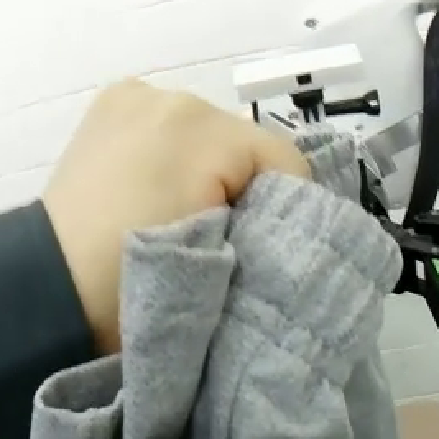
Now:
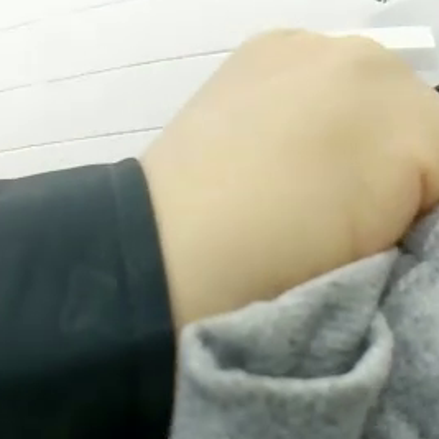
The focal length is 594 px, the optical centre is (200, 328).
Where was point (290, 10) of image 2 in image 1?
[213, 27]
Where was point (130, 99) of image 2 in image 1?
[68, 128]
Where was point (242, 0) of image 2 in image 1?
[167, 22]
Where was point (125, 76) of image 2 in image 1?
[61, 106]
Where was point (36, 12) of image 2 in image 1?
out of view
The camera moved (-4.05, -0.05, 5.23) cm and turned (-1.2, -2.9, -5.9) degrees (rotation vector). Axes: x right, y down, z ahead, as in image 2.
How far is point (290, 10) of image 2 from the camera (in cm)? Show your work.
Match in image 1: (213, 27)
Lens distortion: too large to triangulate
Depth ≈ 139.6 cm
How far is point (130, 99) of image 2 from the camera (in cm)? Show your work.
Match in image 1: (68, 128)
Lens distortion: too large to triangulate
Depth ≈ 155.5 cm
